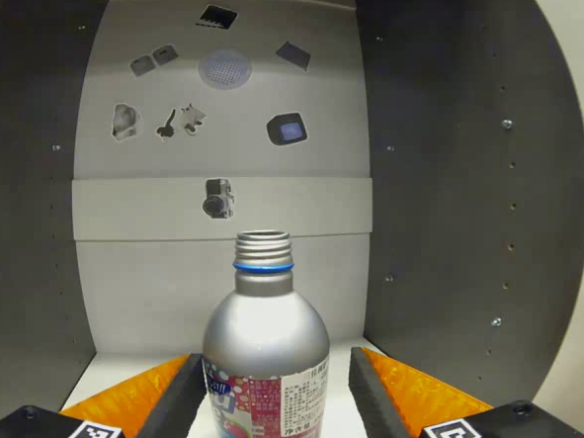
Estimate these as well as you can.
The spot at <505, 296> lies at roughly 17.5 cm from the camera.
The z-distance from the camera to the spot at <232, 61> is 31.2 cm.
As far as I can tell, the spot at <242, 101> is 31.7 cm from the camera.
The camera depth at the spot at <115, 10> is 27.2 cm.
Relative to the camera, the spot at <78, 260> sits at a depth of 28.5 cm.
In this image, the depth of the spot at <204, 192> is roughly 30.9 cm.
